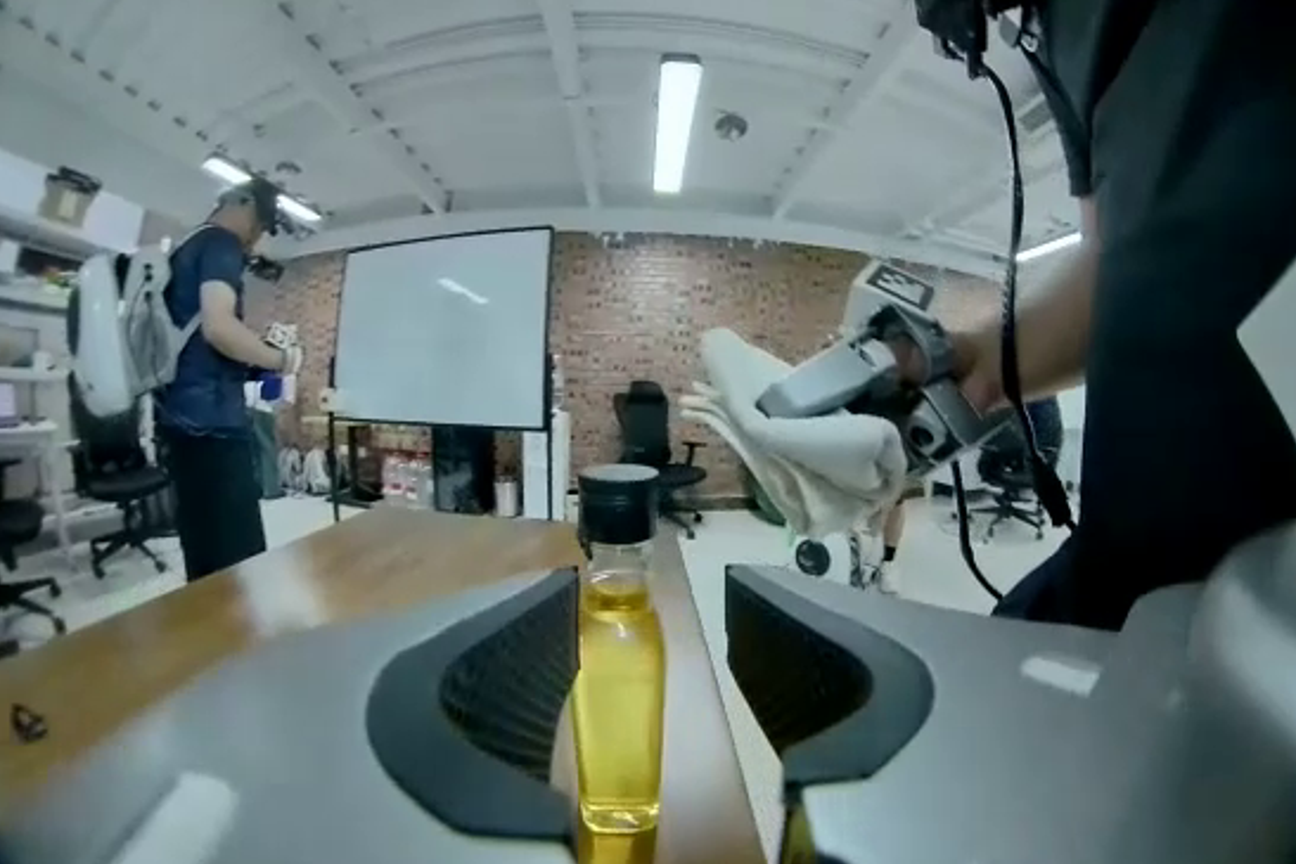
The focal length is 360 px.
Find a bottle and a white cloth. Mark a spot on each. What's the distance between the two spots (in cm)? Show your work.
Bottle: at (619, 685), depth ≈ 11.9 cm
White cloth: at (835, 469), depth ≈ 18.8 cm
Offset in the image plane ≈ 13.7 cm
Depth offset = 18.8 - 11.9 = 6.9 cm
Straight-line distance = √(offset in the image plane² + depth offset²) = √(13.7² + 6.9²) = 15.3 cm
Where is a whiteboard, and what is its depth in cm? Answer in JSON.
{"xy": [441, 323], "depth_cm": 145.1}
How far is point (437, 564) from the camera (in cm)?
40.2
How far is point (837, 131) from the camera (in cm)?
195.7
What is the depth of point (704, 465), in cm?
298.2
